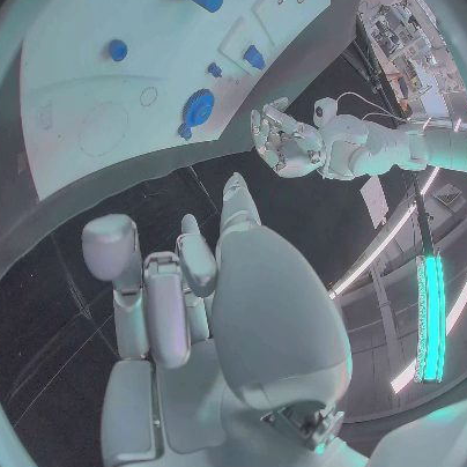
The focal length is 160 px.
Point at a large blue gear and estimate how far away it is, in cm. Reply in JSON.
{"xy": [198, 110], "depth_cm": 21.5}
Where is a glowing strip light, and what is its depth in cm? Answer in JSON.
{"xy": [363, 266], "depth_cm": 188.9}
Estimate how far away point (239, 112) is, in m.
0.361
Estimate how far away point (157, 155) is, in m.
0.254
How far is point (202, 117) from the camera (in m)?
0.235
